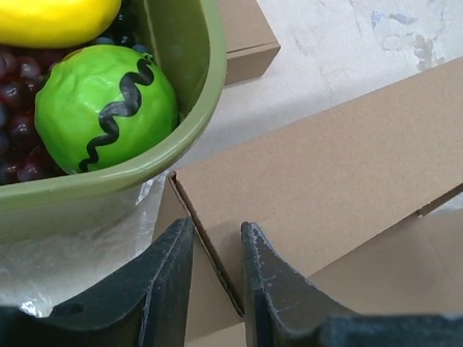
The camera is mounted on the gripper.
What distance separates the box at (343, 185) from the camera?
16.7 cm
Camera view: the green ball left or right of the gripper?
left
Estimate depth: the green ball.
20.7 cm
What forward distance along the gripper's pointing direction separates the fingertips from the cardboard at (254, 46)?
22.7 cm
What side-to-side motion aligns the claw with the cardboard at (254, 46)?
2.3 cm right
